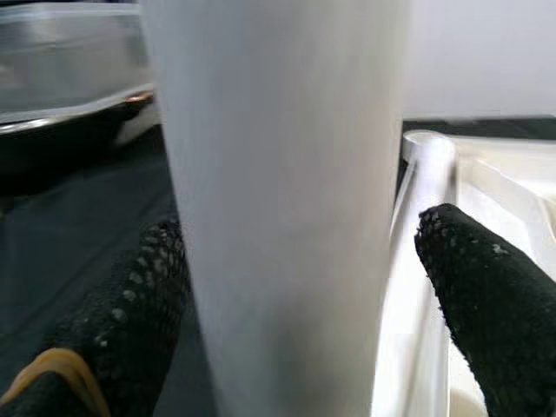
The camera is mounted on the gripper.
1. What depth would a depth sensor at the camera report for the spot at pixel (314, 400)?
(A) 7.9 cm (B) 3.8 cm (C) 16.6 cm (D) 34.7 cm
(A)
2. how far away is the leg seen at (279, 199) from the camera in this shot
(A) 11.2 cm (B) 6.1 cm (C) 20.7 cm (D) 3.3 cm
(B)
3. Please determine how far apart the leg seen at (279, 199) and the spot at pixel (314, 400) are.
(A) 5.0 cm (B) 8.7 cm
(A)
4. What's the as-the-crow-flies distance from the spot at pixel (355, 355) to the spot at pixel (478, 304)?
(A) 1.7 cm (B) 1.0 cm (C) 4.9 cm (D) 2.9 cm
(D)
